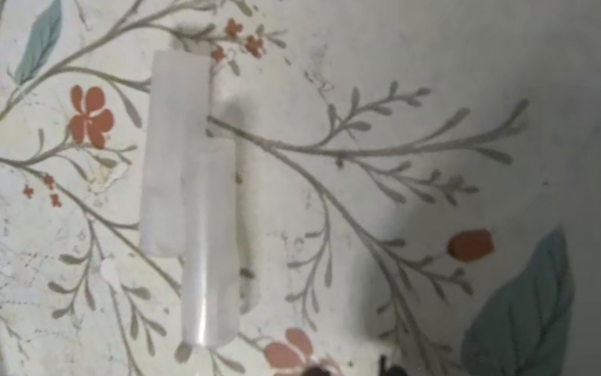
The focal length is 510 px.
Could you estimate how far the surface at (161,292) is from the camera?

13.7 cm

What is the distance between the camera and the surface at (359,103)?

9.4 cm

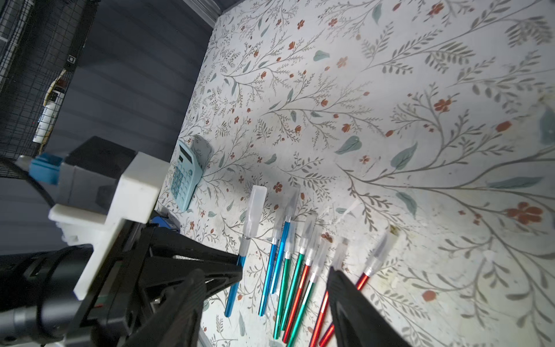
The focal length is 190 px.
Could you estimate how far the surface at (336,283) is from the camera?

8.5 cm

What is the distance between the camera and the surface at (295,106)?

32.7 cm

